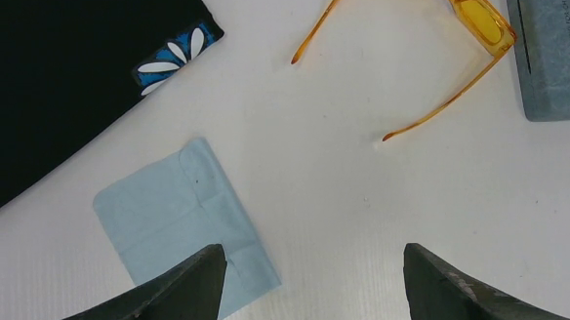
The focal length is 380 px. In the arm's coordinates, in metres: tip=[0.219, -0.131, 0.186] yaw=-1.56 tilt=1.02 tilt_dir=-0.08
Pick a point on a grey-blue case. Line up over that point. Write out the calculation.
Grey-blue case: at (551, 6)
Where the gripper would land: (286, 254)
Offset right in the picture ≈ 0.236 m
Offset up in the picture ≈ 0.219 m
Picture right, in the arm's axes = (cos(yaw), sin(yaw)) = (cos(-1.56), sin(-1.56)) = (0.011, -1.000)
Picture up, in the arm's axes = (-sin(yaw), cos(yaw)) = (1.000, 0.011)
Move = offset right × picture right + offset up × picture up = 0.236 × (0.011, -1.000) + 0.219 × (1.000, 0.011) = (0.222, -0.234) m
Goal = tip + move = (0.219, -0.131) + (0.222, -0.234) = (0.441, -0.365) m
Distance to move = √(0.222² + (-0.234)²) = 0.323 m
Lined up before moving (within 0.02 m)? 0.323 ≥ 0.02, so no
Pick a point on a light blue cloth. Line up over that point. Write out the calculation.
Light blue cloth: at (179, 206)
Where the gripper would land: (286, 254)
Offset right in the picture ≈ -0.088 m
Offset up in the picture ≈ 0.040 m
Picture right, in the arm's axes = (cos(yaw), sin(yaw)) = (cos(-1.56), sin(-1.56)) = (0.011, -1.000)
Picture up, in the arm's axes = (-sin(yaw), cos(yaw)) = (1.000, 0.011)
Move = offset right × picture right + offset up × picture up = -0.088 × (0.011, -1.000) + 0.040 × (1.000, 0.011) = (0.039, 0.088) m
Goal = tip + move = (0.219, -0.131) + (0.039, 0.088) = (0.258, -0.043) m
Distance to move = √(0.039² + 0.088²) = 0.096 m
Lined up before moving (within 0.02 m)? 0.096 ≥ 0.02, so no
